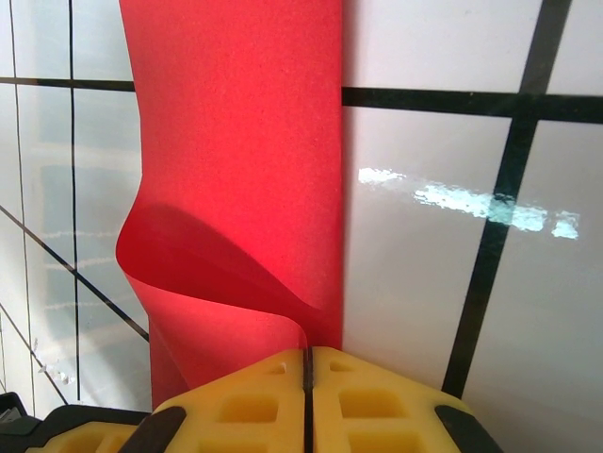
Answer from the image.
* **gripper-frame offset to the red paper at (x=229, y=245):** 2.3 centimetres to the left, 2.0 centimetres up and 2.7 centimetres forward
